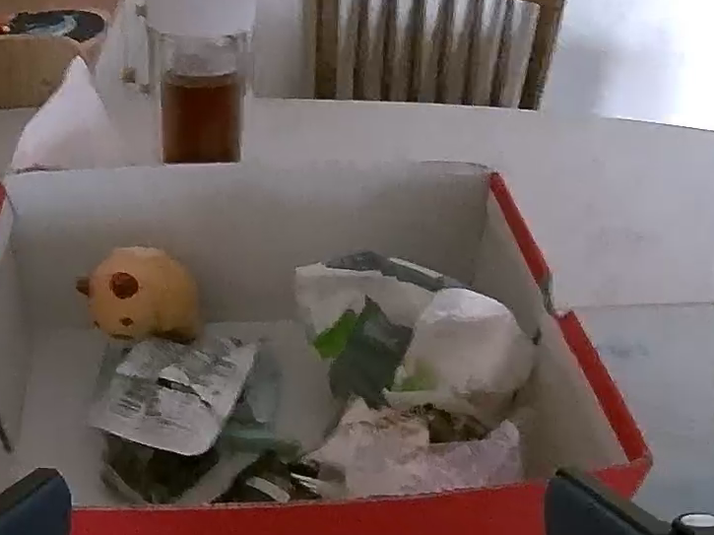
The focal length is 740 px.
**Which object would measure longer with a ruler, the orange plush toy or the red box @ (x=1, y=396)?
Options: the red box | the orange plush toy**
the red box

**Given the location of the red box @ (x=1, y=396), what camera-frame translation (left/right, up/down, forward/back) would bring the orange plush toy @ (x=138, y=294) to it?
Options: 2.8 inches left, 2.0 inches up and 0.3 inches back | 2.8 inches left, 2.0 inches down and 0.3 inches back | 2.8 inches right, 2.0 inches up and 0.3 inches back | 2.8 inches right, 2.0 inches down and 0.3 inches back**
2.8 inches left, 2.0 inches down and 0.3 inches back

